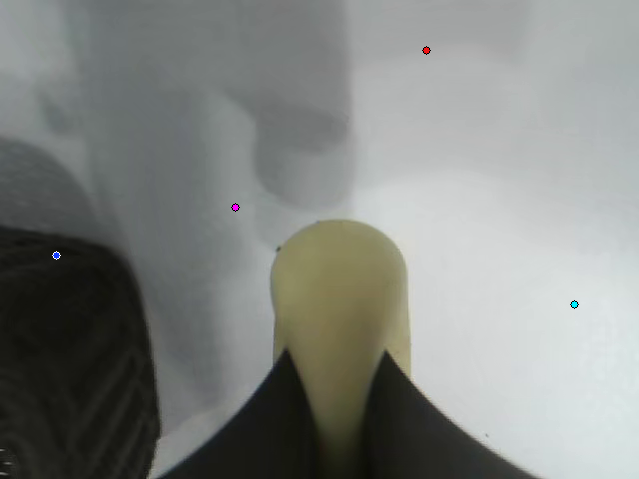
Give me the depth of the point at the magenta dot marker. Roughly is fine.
23 centimeters

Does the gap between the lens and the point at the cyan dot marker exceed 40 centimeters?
nope

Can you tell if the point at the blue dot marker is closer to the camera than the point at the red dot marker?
nope

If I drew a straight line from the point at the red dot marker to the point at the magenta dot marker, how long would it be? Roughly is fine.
10 centimeters

